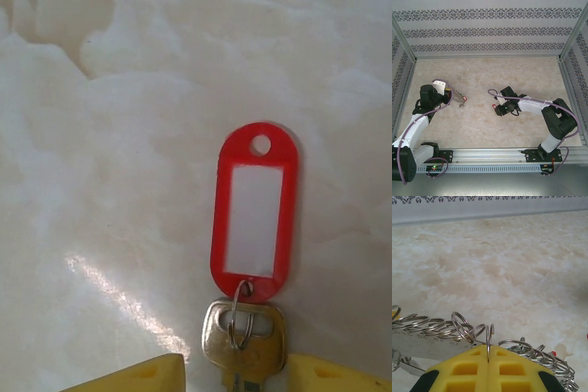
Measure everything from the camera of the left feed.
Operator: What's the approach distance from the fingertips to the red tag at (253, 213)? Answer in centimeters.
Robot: About 3cm
